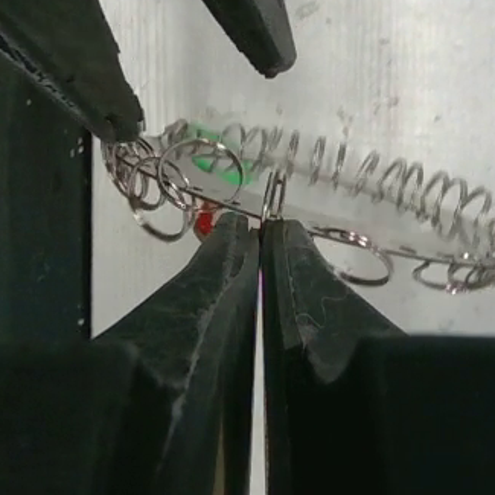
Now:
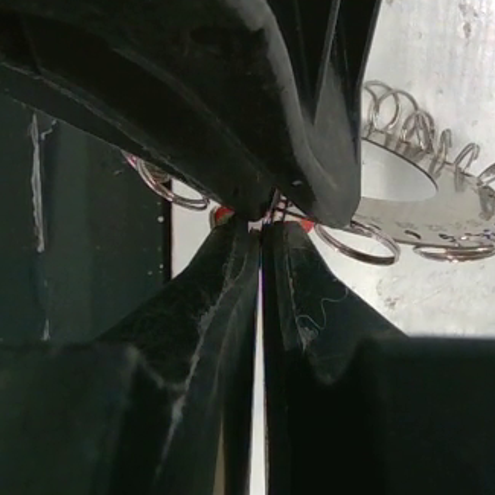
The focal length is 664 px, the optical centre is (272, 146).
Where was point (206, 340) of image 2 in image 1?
on the gripper
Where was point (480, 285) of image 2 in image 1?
hidden
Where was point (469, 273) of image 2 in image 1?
hidden
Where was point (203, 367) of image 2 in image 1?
on the gripper
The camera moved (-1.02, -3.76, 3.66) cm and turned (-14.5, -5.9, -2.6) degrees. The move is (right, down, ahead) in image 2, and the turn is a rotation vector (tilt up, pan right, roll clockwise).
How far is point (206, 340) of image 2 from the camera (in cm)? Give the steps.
In image 1: it moves with the camera, so can't triangulate
Estimated depth: about 7.8 cm
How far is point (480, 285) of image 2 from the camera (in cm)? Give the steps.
In image 1: hidden, so can't triangulate
Estimated depth: about 30.4 cm
